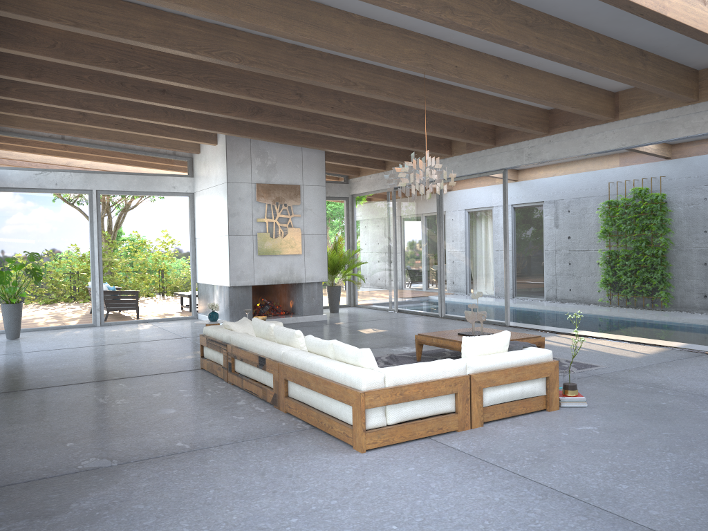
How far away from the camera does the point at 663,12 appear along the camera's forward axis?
523cm

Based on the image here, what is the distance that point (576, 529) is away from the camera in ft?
9.84

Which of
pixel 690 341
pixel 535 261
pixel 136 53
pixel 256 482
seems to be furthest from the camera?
pixel 535 261

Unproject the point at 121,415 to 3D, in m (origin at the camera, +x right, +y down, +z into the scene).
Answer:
(-2.03, 1.30, 5.34)

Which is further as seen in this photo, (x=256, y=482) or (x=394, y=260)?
(x=394, y=260)

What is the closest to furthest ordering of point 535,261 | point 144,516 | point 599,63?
point 144,516 → point 599,63 → point 535,261

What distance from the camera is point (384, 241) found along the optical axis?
13.8 m

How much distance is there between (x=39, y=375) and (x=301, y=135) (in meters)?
6.15

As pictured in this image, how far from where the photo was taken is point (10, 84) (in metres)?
8.90

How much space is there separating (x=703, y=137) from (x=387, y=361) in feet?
27.9

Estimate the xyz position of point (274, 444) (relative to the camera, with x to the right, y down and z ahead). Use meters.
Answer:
(-0.57, 1.29, 4.42)

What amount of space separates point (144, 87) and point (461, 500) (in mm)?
7487

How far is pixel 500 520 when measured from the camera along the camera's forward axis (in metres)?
3.12

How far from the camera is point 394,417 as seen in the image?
14.3 feet

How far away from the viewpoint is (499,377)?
15.9 ft

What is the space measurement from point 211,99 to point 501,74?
4319mm

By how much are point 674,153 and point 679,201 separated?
39.2 inches

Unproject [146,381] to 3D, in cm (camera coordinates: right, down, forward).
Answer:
(-228, 127, 674)

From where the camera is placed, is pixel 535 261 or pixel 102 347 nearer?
pixel 102 347

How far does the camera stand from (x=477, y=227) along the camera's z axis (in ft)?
37.1

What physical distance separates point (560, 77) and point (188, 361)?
6082 millimetres

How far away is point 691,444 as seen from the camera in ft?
13.9

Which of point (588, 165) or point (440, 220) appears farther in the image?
point (588, 165)
